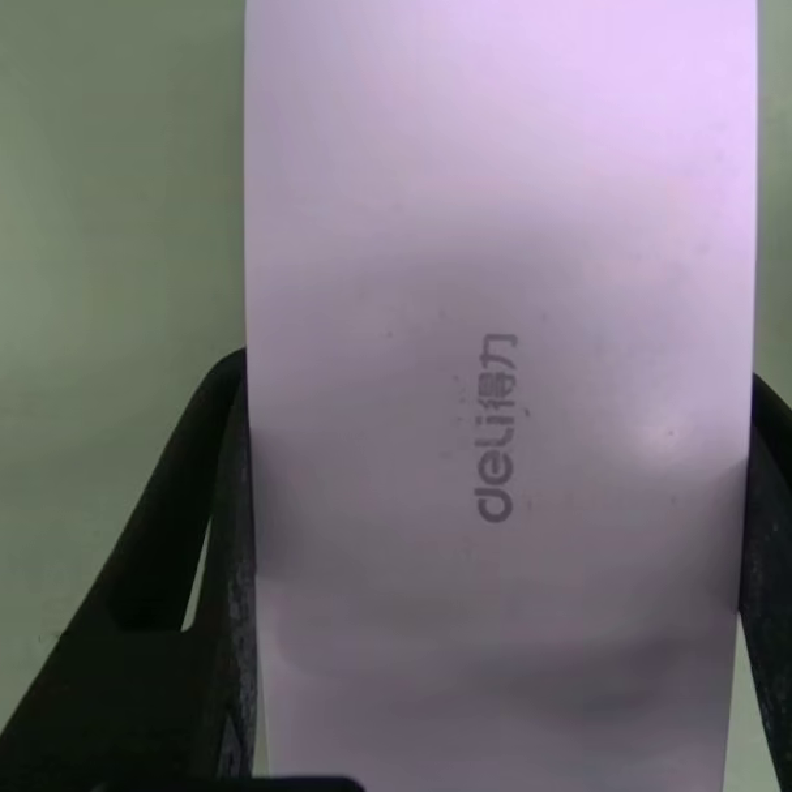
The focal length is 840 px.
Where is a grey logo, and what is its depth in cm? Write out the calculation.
Position in the image: (495, 423)
Edge pixels: (492, 522), (497, 334)
Span in pixels = sqrt((497 - 492)^2 + (522 - 334)^2) = 188 px
Actual span: about 2.4 cm
Depth = focal length * actual span / span in pixels = 840 * 2.4 / 188 = 10.7 cm
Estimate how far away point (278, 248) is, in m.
0.11
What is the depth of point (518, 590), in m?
0.11
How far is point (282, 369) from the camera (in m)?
0.11
